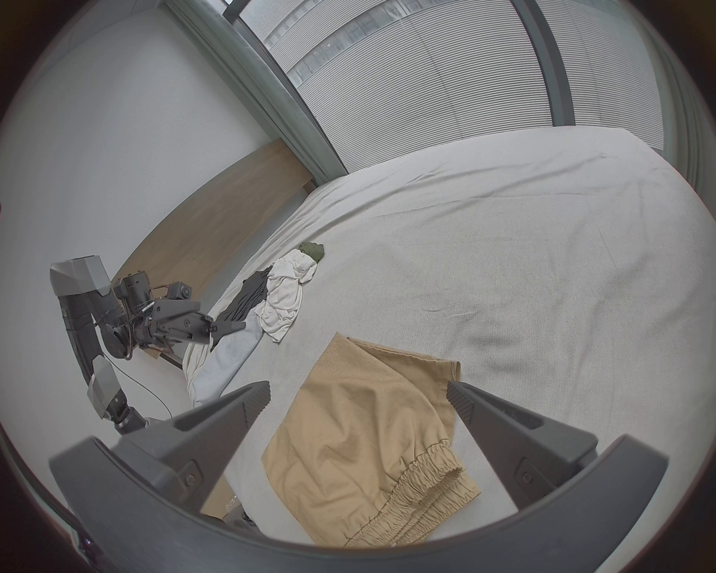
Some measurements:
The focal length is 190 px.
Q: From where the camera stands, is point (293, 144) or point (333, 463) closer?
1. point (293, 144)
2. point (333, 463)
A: 2. point (333, 463)
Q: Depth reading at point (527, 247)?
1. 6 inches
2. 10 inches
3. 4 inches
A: 2. 10 inches
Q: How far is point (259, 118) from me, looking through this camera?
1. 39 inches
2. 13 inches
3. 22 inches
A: 1. 39 inches
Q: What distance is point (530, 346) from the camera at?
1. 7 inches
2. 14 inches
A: 1. 7 inches
